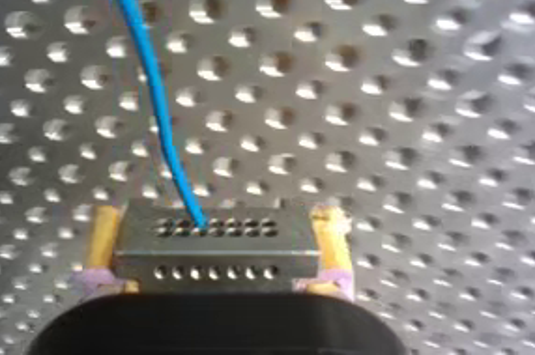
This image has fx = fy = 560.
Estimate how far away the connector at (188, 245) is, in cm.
11.5
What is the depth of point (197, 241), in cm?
11.6
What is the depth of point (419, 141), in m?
0.19
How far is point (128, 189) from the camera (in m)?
0.21
